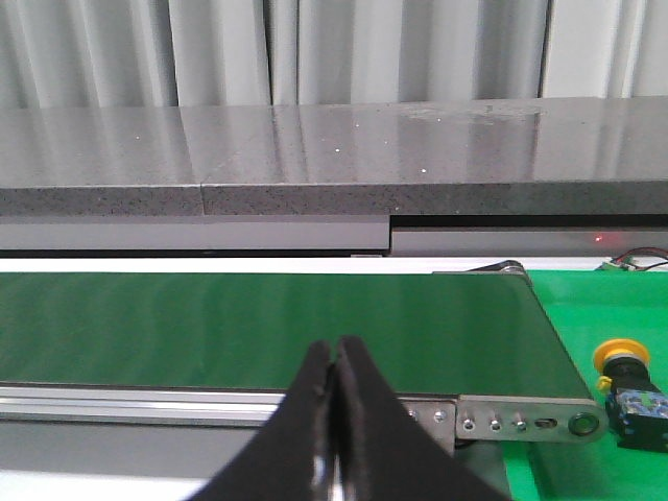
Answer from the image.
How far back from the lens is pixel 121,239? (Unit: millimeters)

Roughly 642 mm.

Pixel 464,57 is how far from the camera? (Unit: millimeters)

Roughly 1107 mm.

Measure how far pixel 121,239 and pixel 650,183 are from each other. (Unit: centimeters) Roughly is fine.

Roughly 61 cm.

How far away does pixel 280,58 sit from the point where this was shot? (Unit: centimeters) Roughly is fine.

Roughly 113 cm.

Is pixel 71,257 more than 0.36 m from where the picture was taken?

Yes.

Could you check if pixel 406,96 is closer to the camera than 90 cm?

No.

